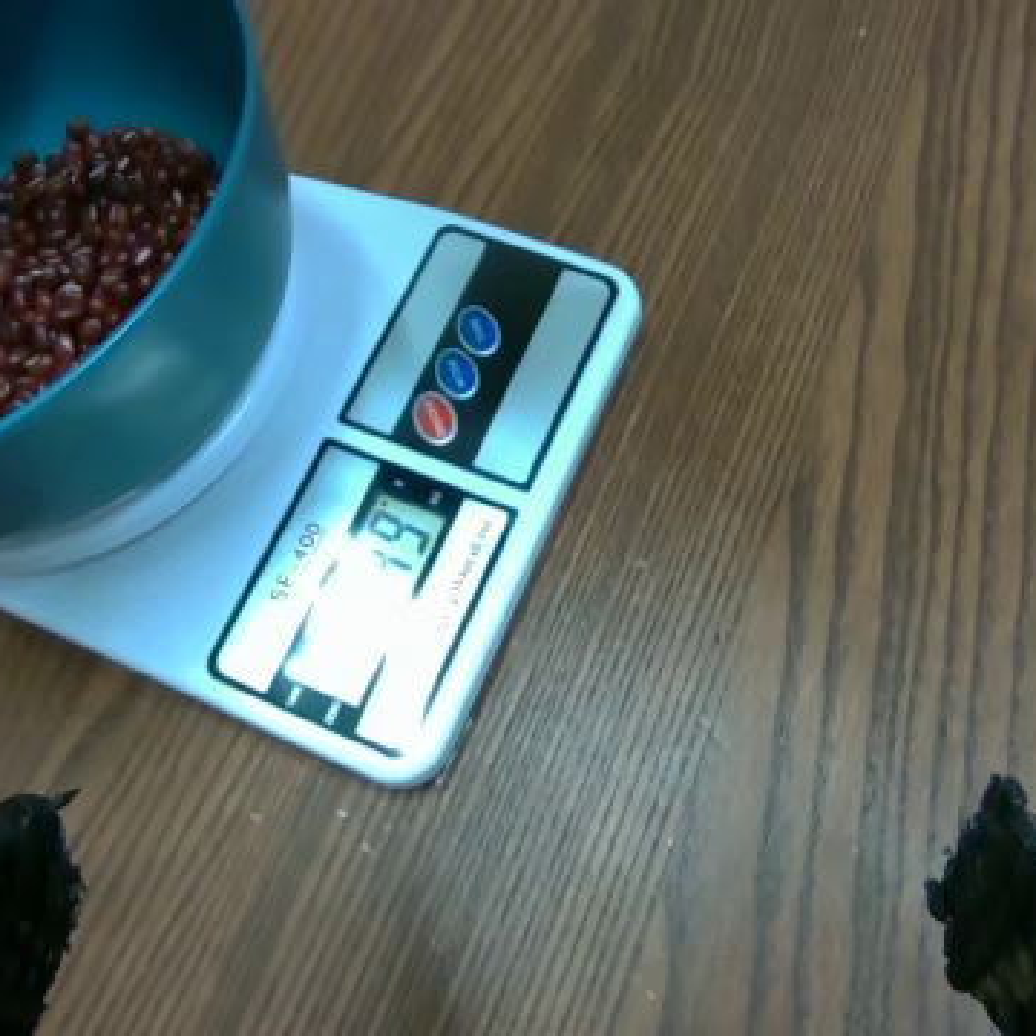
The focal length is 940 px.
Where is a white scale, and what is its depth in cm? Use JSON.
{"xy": [300, 579], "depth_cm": 23.6}
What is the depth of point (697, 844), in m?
0.215
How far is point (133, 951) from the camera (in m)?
0.226
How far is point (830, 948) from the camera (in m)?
0.202
